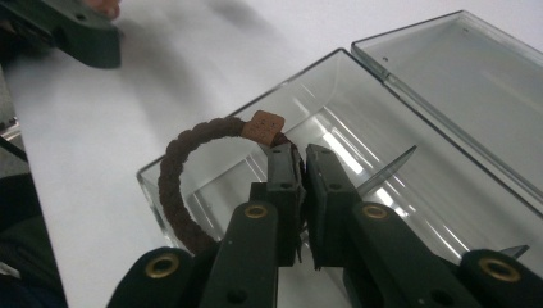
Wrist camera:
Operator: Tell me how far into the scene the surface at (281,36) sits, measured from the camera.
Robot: Estimated at 21.9cm.
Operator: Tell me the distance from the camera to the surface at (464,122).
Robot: Roughly 16.9cm.
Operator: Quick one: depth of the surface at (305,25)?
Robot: I'd estimate 22.2cm.
